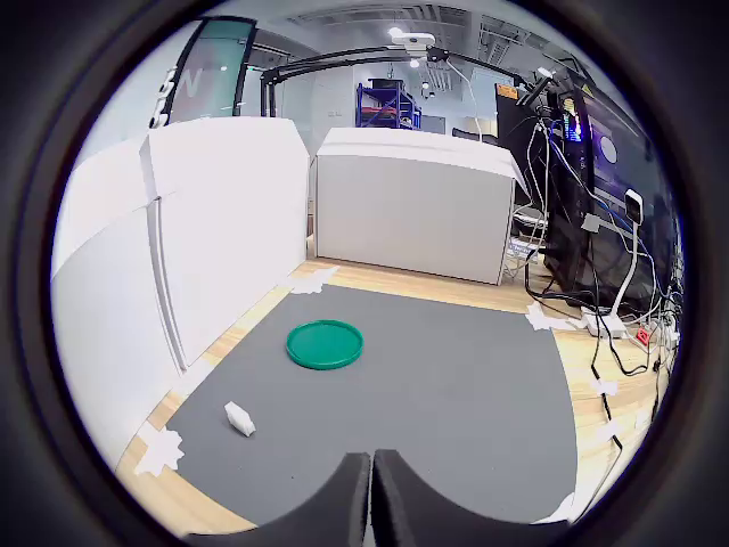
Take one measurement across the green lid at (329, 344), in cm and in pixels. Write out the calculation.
True size ≈ 8.6 cm
Edges: (286, 344), (362, 344)
Size in pixels = 362 − 286 = 76 px
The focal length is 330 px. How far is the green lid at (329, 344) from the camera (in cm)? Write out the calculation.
Distance from the camera = focal length × true size ÷ size in pixels = 330 × 8.6 ÷ 76 = 37.3 cm
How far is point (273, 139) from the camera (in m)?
0.409
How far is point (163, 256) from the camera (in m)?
0.236
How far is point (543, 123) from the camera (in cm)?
42.5
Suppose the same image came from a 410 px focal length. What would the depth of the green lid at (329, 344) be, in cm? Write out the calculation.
Distance from the camera = focal length × true size ÷ size in pixels = 410 × 8.6 ÷ 76 = 46.4 cm
